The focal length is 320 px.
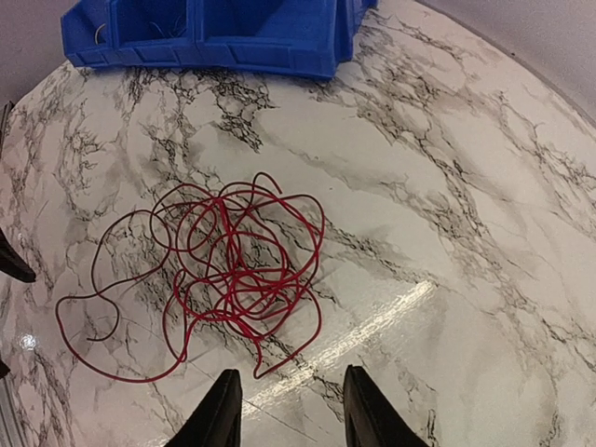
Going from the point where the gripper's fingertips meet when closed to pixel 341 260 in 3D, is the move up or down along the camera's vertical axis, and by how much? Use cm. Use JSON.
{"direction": "up", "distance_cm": 2.3}

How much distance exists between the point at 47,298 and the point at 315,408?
29.1 centimetres

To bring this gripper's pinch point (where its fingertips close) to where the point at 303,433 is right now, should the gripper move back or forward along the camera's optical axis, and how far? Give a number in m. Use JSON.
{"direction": "forward", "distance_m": 0.092}

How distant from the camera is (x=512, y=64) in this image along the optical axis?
0.939 ft

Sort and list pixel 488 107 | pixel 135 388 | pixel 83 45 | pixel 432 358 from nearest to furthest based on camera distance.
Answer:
pixel 432 358
pixel 135 388
pixel 488 107
pixel 83 45

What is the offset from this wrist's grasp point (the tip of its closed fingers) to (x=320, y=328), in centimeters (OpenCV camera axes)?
(2.0, 2.3, 12.1)

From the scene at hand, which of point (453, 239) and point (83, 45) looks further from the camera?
point (83, 45)

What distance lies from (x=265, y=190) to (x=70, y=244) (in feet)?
0.73

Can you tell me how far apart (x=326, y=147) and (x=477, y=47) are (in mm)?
246

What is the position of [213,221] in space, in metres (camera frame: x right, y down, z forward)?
(-0.065, 0.000, 0.267)

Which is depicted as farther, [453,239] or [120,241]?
[120,241]

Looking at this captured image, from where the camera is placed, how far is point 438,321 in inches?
7.88

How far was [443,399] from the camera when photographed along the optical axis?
17.6 centimetres

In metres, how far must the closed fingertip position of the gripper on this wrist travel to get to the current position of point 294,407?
0.12

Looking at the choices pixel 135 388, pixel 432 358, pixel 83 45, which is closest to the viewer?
pixel 432 358

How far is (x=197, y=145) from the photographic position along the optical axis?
308mm

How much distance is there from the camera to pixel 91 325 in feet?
0.81

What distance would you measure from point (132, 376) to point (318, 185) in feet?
0.73

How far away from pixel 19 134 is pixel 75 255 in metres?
0.38

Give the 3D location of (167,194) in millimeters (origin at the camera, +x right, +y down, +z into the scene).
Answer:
(-116, -26, 288)

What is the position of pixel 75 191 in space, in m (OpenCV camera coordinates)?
(-0.255, -0.035, 0.323)

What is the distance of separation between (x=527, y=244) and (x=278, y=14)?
0.41m

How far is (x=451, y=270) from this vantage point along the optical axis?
213 mm

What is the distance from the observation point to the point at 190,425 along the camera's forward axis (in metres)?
0.06

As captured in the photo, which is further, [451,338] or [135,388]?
[135,388]

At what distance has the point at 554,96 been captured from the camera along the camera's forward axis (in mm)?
258

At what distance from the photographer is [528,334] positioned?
17.9 cm
